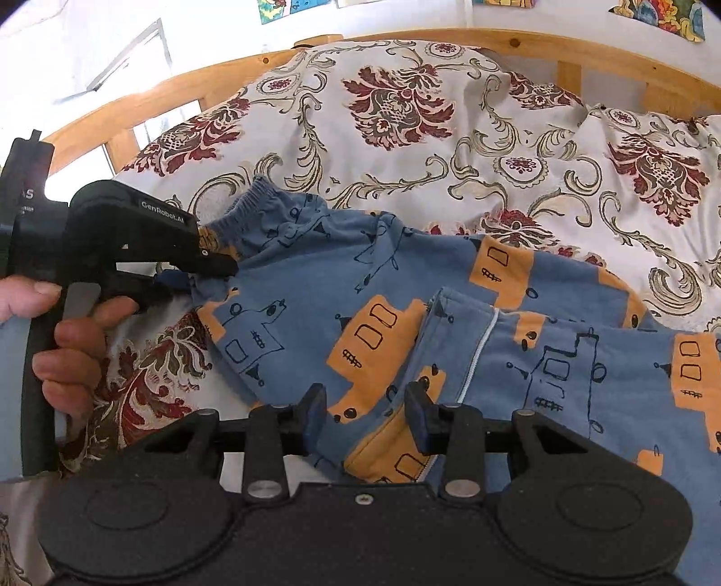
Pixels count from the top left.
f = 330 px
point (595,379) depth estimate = 15.0 centimeters
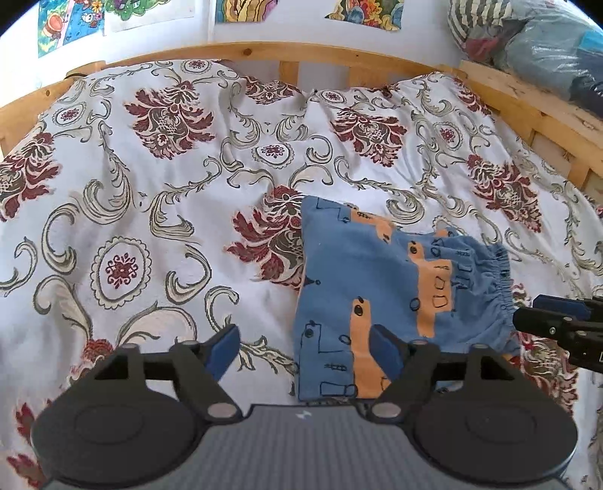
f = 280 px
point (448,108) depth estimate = 50.2 centimeters
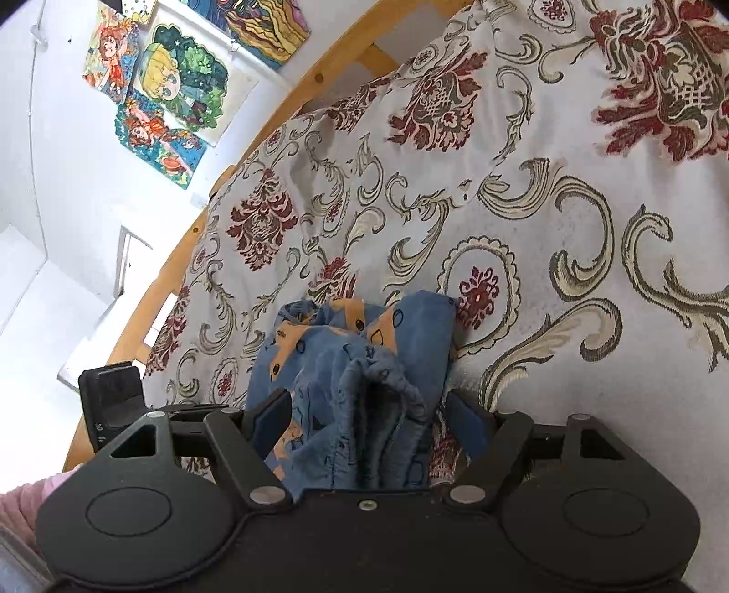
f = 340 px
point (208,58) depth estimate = 58.9 centimeters
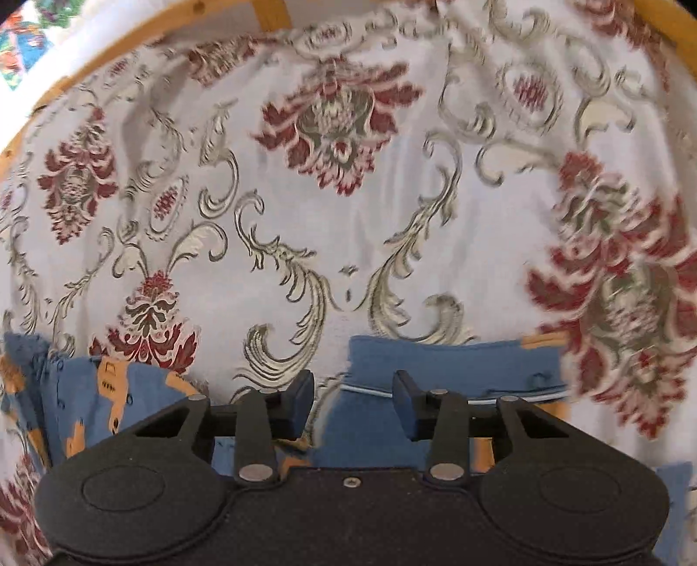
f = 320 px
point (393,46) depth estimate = 28.8 centimeters
